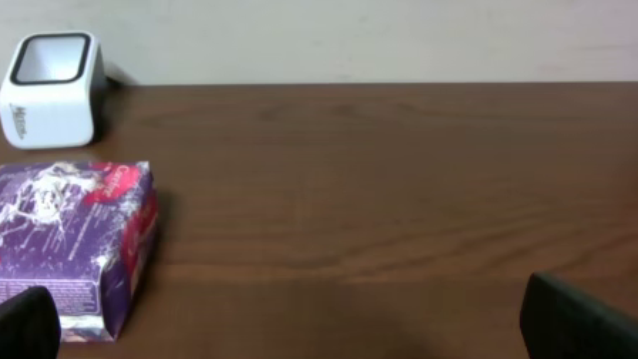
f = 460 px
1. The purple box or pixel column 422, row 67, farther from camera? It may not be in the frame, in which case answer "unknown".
Seen from the camera, of the purple box and pixel column 422, row 67 the further one is pixel column 422, row 67.
